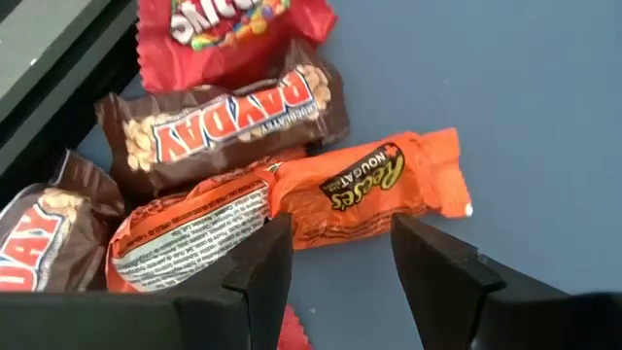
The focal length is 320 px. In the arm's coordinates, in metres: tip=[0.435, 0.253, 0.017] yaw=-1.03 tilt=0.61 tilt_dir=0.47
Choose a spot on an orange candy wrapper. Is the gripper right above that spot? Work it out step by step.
Orange candy wrapper: pixel (342, 190)
Spot straight below the gripper: (342, 233)
Error right in the picture ~ -0.001 m
Error up in the picture ~ 0.014 m
Picture right, in the arm's axes = (cos(yaw), sin(yaw)) = (cos(-1.03), sin(-1.03)) = (0.515, -0.857)
Picture up, in the arm's axes = (-sin(yaw), cos(yaw)) = (0.857, 0.515)
Move = error right * picture right + error up * picture up = -0.001 * (0.515, -0.857) + 0.014 * (0.857, 0.515) = (0.011, 0.008) m
Goal = tip + move = (0.435, 0.253) + (0.011, 0.008) = (0.446, 0.261) m
Distance to move = sqrt(0.011**2 + 0.008**2) = 0.014 m
Lined up (within 0.02 m)? 0.014 < 0.02, so yes
